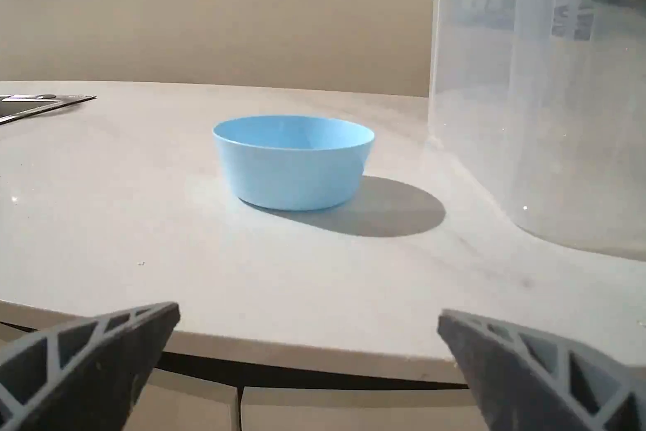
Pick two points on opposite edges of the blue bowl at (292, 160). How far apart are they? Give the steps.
Physical size ~ 9.9 cm
Opposite edges: (221, 161), (365, 165)
Size in pixels = sqrt((365 - 221)**2 + (165 - 161)**2) = 144 px
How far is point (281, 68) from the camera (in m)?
1.141
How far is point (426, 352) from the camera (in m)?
0.152
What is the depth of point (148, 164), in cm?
36.3
